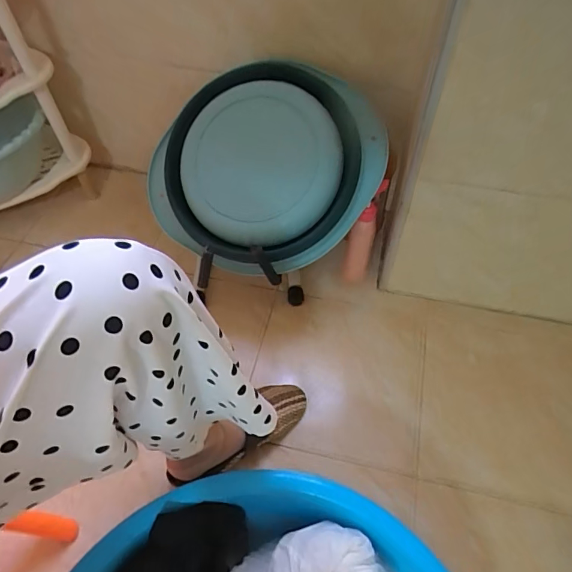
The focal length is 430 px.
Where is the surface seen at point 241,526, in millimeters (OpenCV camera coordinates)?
(-56, 304, 541)

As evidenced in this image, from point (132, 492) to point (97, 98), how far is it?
0.84 meters

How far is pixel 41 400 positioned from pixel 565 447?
754 millimetres

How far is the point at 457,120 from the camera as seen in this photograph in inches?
22.28

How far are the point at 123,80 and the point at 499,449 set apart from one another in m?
1.04

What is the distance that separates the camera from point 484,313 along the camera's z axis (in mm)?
810

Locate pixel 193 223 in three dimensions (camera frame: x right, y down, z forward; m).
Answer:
(-0.162, -0.109, 0.749)

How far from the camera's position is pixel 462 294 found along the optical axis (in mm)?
813

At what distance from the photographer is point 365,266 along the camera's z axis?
2.734 feet

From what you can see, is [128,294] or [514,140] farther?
[514,140]

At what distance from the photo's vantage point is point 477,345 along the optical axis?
77.6cm

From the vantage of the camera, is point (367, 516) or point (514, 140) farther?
point (514, 140)

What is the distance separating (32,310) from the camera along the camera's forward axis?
276 millimetres

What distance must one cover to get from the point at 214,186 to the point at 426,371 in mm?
491

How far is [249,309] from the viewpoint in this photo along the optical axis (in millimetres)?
858

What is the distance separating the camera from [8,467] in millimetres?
313

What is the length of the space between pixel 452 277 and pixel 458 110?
32.4cm

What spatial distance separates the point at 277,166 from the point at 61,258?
50.0 centimetres

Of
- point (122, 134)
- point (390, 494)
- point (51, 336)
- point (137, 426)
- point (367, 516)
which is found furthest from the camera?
point (122, 134)

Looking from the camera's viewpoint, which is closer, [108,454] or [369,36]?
[108,454]

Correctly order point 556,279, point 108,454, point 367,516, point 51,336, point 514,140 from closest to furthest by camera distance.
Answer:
point 51,336 → point 108,454 → point 367,516 → point 514,140 → point 556,279

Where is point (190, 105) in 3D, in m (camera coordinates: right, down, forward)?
(-0.179, -0.339, 0.806)

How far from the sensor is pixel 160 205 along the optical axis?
2.593 feet
